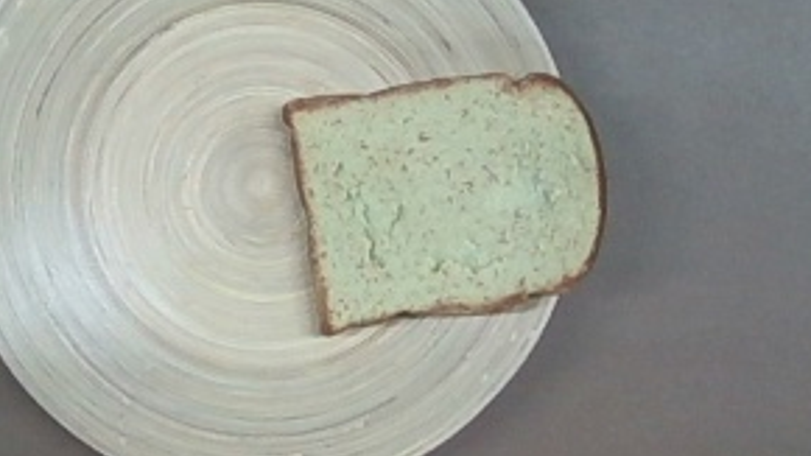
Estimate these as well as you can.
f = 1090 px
In reality, the bread is 5.5 inches wide.
From the viewpoint of this photo, the plate is 21.5 inches away.
The distance from the camera to the bread is 20.1 inches.
